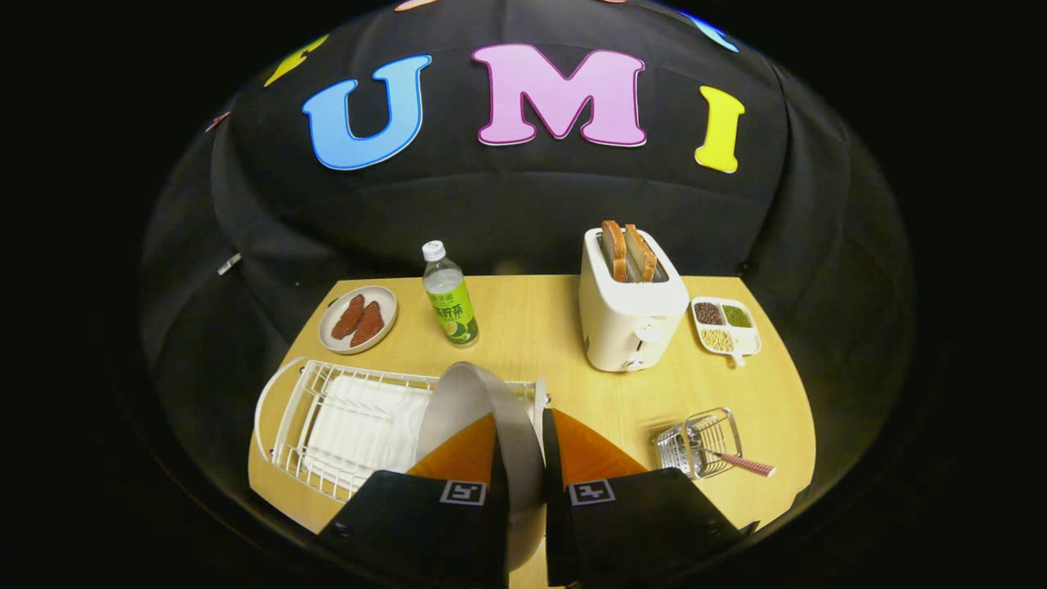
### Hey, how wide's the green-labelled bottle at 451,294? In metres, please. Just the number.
0.056

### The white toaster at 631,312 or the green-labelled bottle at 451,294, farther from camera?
green-labelled bottle

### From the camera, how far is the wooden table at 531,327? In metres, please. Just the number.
0.476

